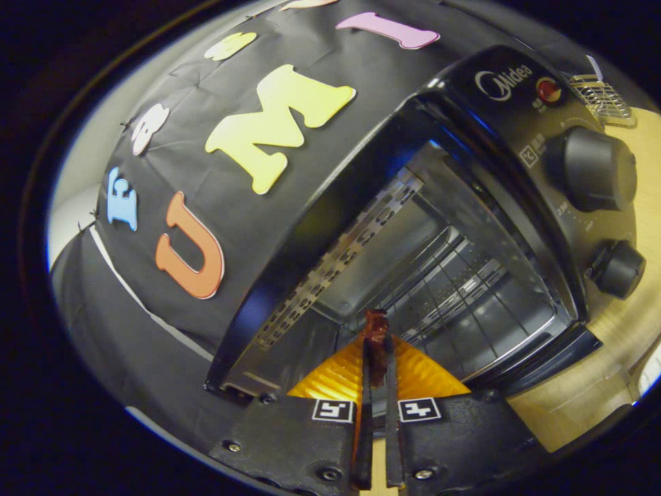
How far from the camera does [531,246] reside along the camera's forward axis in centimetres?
6.0

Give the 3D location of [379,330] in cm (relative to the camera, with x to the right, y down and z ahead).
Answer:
(2.8, 5.7, 12.5)

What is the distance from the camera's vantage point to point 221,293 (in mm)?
573

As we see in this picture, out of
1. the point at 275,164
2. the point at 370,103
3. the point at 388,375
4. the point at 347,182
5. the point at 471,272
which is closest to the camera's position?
the point at 347,182

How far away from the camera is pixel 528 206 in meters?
0.05

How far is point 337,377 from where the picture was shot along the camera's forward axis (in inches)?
3.31

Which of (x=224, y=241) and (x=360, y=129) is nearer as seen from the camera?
(x=360, y=129)

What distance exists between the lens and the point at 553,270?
5.9 centimetres

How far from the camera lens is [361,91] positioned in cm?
36.6

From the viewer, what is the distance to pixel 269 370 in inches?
8.00

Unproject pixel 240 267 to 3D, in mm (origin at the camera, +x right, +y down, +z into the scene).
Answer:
(-247, 58, 565)

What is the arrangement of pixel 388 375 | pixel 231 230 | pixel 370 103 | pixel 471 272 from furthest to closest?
1. pixel 231 230
2. pixel 370 103
3. pixel 471 272
4. pixel 388 375

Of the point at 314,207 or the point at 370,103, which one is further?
the point at 370,103

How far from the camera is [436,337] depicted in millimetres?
200

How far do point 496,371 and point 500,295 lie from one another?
0.09 metres

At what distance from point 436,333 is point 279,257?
207 millimetres

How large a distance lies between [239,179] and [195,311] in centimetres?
44.6

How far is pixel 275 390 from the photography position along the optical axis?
0.18 metres

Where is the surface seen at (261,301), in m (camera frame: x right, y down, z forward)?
(-0.030, 0.025, 0.090)

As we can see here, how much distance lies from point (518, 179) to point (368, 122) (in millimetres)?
444

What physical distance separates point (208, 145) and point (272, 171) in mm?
252

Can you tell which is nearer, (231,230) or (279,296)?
(279,296)

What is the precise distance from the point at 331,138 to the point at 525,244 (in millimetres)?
450
